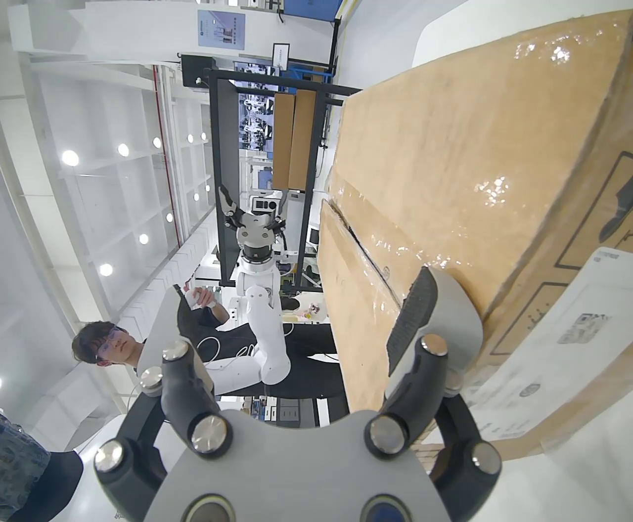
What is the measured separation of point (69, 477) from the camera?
339mm

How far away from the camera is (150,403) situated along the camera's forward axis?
0.071 m

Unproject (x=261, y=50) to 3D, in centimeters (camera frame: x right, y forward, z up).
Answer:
(-70.7, 315.4, 295.7)

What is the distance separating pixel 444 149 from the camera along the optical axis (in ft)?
0.325

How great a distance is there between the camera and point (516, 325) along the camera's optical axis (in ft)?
0.263

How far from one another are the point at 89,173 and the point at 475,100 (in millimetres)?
4886

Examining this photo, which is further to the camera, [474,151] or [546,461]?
[546,461]

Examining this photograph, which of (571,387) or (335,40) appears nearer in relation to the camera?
(571,387)

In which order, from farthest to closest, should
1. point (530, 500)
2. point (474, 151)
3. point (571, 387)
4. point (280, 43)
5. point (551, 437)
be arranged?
point (280, 43), point (530, 500), point (551, 437), point (571, 387), point (474, 151)

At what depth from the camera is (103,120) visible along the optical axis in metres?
3.499

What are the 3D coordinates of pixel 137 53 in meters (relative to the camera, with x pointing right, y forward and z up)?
(-2.499, 3.105, 3.001)

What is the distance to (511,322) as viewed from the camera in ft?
0.259

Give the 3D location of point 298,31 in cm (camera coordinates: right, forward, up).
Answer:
(-19.1, 303.8, 314.4)

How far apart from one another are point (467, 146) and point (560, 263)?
50 mm

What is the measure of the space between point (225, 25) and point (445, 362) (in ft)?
15.086

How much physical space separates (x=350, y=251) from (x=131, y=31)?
16.184ft

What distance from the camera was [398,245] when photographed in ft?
0.460

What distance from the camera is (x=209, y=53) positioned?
3201 mm

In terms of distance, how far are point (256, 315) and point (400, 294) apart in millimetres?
483

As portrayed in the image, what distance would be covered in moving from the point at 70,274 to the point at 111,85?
119.36 inches

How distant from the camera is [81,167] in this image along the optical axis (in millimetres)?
3241

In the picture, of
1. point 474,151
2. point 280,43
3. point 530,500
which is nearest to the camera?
point 474,151
